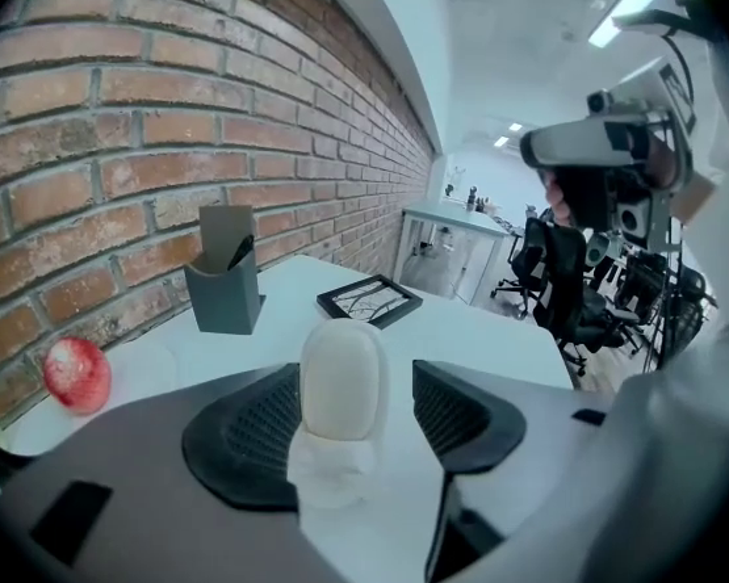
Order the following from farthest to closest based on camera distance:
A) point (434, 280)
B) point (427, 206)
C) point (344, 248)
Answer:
point (434, 280), point (427, 206), point (344, 248)

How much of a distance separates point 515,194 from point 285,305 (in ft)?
18.512

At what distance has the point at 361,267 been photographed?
93.6 centimetres

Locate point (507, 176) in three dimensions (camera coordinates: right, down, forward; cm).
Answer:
(349.3, -268.9, 372.0)

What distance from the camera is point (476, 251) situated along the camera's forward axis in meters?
3.084

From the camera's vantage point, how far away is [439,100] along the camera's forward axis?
102.6 cm

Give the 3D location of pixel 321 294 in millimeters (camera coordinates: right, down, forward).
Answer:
(-72, 6, 326)

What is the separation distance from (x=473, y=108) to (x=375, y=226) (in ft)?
9.086

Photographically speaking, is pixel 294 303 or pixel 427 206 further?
pixel 427 206

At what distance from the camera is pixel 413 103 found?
812 millimetres

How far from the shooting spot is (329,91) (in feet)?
1.145

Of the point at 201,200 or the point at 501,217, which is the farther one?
the point at 501,217

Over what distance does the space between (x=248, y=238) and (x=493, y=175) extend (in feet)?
18.537

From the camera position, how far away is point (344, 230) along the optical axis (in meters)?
0.670

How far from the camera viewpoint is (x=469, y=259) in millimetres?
2788

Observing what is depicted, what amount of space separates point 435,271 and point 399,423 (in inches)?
92.60

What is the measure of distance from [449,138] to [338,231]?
2.721 m

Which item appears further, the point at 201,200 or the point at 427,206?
the point at 427,206

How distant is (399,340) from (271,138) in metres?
0.420

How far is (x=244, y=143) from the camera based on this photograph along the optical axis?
0.246m

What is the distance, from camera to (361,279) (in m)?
0.415

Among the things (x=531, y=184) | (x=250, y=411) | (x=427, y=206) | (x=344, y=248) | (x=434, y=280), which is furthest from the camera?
(x=531, y=184)

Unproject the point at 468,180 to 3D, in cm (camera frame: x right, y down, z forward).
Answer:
(267.5, -277.4, 426.2)
